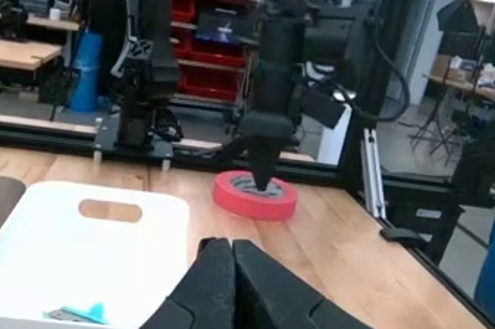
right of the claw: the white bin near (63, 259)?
nope

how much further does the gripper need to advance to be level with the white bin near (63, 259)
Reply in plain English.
For the fingertips to be even with the white bin near (63, 259), the arm must advance 275 mm.

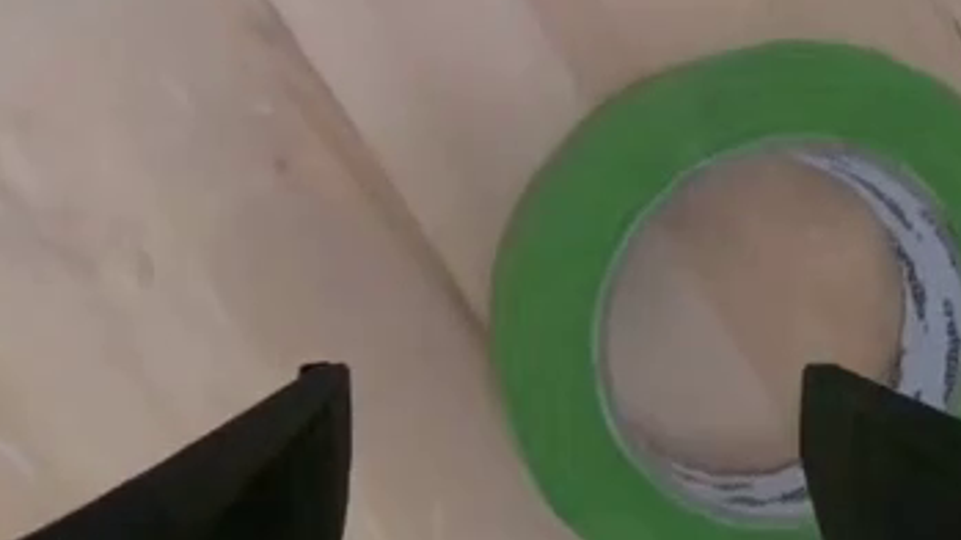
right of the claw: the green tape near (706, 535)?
yep

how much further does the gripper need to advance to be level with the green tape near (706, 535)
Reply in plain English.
For the fingertips to be even with the green tape near (706, 535), the arm must advance 69 mm.

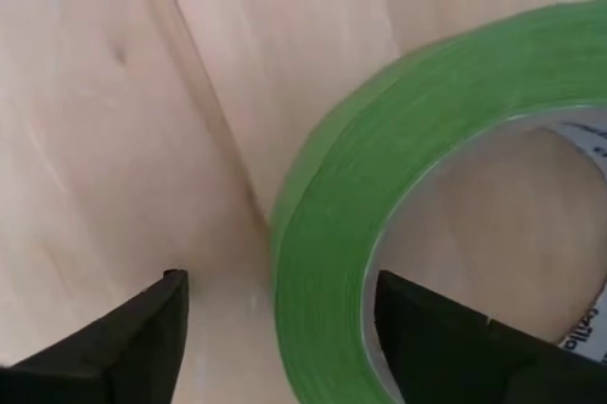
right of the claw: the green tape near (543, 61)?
yep

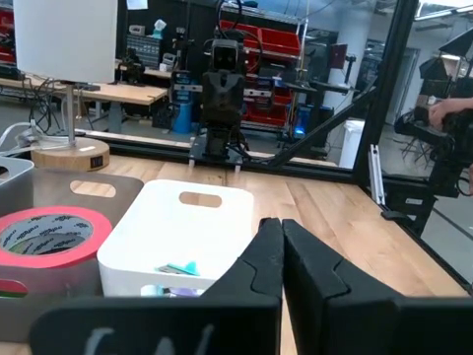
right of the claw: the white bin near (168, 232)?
nope

